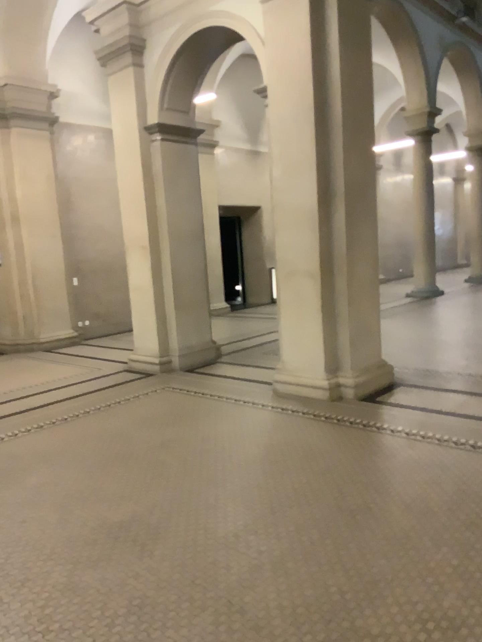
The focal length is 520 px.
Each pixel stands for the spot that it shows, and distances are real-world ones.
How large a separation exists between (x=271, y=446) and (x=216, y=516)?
3.64ft

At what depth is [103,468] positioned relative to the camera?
3.83 meters

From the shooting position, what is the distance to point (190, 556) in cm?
267

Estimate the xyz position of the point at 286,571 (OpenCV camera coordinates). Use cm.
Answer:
(22, 123, 249)

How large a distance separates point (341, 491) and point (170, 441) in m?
1.60

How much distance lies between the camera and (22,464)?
401cm

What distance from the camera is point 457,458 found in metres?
3.63

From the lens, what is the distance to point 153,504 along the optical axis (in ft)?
10.7

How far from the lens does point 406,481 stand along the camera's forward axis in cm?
332

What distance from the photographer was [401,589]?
232 cm

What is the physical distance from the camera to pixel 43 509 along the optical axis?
329 centimetres

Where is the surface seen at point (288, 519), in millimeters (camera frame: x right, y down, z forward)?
(277, 1166, 2973)

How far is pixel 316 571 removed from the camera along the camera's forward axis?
2.48 metres

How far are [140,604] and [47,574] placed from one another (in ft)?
1.91

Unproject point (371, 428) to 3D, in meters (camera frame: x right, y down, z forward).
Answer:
(1.09, 0.96, 4.36)
